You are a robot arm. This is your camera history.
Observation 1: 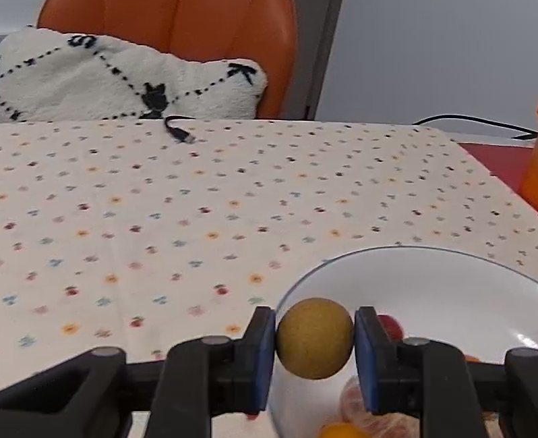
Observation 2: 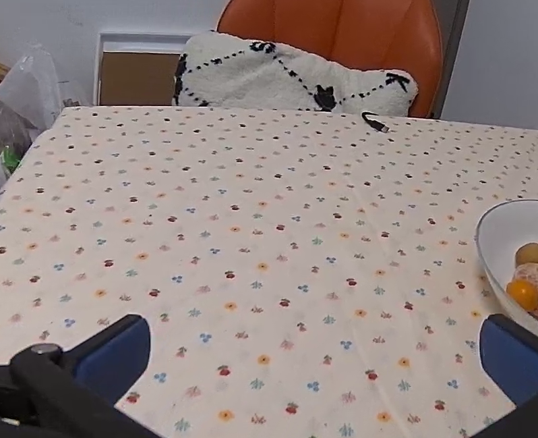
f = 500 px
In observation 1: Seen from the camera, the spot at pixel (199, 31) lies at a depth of 84.5 cm.
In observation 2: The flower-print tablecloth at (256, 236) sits 39.5 cm from the camera.
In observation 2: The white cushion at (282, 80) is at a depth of 91.8 cm.
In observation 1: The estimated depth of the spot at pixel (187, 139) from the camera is 44.2 cm.
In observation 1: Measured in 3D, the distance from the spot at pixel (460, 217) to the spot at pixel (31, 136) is 38.2 cm.
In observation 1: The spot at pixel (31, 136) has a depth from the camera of 40.8 cm.
